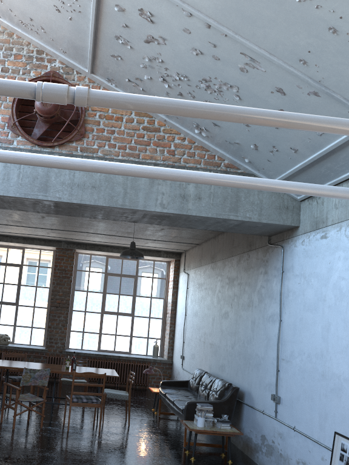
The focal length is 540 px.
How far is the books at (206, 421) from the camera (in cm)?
827.0
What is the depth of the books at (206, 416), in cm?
829.6
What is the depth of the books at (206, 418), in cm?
829.2
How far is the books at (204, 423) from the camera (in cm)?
826.6
